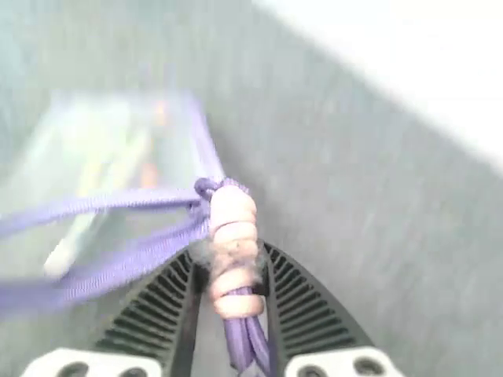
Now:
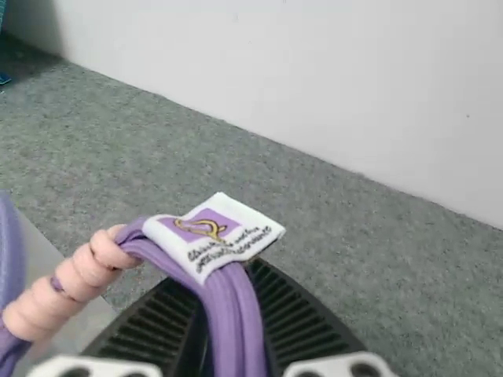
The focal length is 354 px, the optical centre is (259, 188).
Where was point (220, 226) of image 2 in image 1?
moved
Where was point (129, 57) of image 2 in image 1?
out of view
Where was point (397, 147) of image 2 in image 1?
out of view
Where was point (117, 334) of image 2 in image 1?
on the gripper
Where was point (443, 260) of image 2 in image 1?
out of view
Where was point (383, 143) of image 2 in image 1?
out of view
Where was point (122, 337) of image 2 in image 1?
on the gripper
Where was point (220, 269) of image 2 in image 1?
moved
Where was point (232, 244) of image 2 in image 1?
moved
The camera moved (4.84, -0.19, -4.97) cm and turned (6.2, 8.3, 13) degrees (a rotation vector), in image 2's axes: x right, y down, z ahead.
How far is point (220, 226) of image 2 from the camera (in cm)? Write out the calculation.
Match in image 1: it moved, so can't triangulate
Depth ≈ 11.2 cm
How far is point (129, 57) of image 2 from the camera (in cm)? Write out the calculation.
Match in image 1: out of view, so can't triangulate
Depth ≈ 50.9 cm
